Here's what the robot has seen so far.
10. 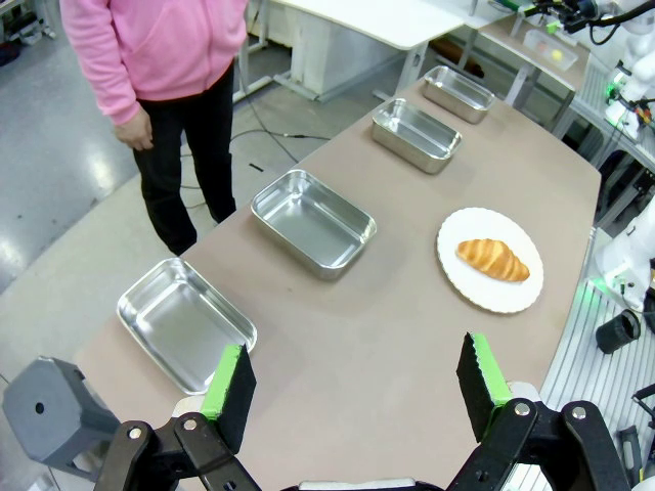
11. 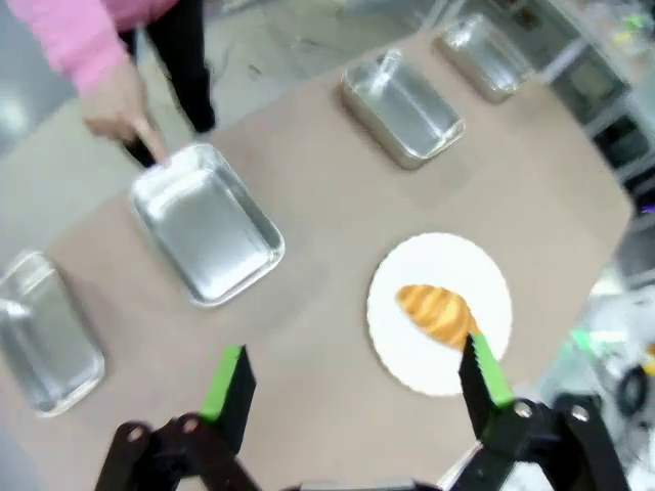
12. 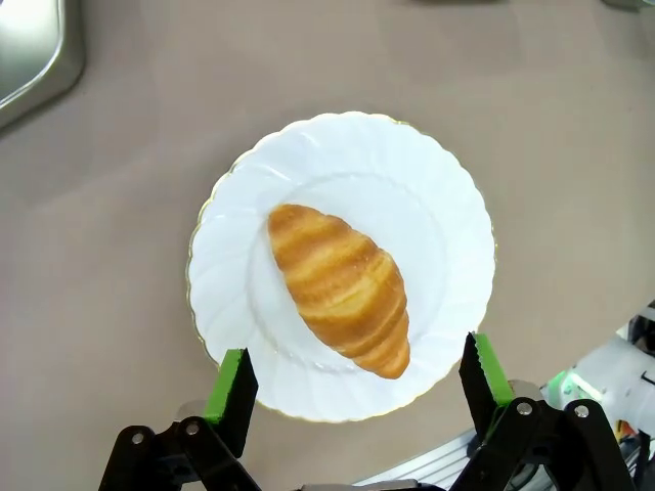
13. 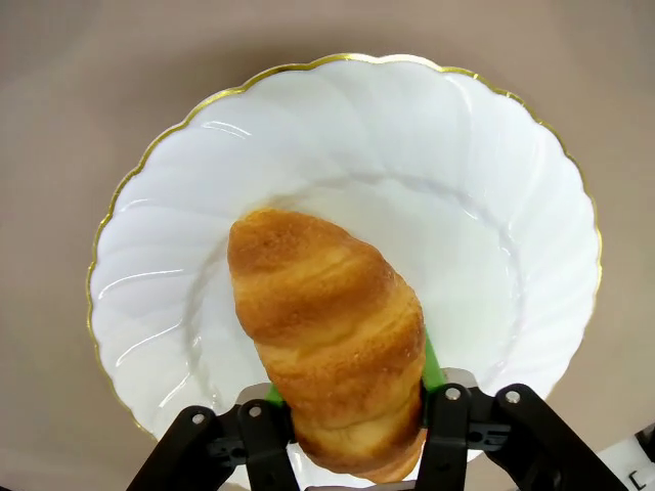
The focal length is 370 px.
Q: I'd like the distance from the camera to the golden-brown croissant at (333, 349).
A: From the look of it, the golden-brown croissant at (333, 349) is 10.3 cm from the camera.
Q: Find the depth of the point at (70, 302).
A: From where the picture was taken, the point at (70, 302) is about 13.6 cm away.
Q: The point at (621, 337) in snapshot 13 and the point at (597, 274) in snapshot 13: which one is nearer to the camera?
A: Of the point at (621, 337) in snapshot 13 and the point at (597, 274) in snapshot 13, nearest the camera position is the point at (597, 274) in snapshot 13.
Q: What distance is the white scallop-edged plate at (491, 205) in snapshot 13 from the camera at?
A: From the look of it, the white scallop-edged plate at (491, 205) in snapshot 13 is 12.3 cm from the camera.
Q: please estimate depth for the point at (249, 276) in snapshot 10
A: The scene depth at the point at (249, 276) in snapshot 10 is 56.8 cm.
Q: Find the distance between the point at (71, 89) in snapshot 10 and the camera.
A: From where the picture was taken, the point at (71, 89) in snapshot 10 is about 212.6 cm away.
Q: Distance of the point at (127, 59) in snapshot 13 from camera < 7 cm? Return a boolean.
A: False
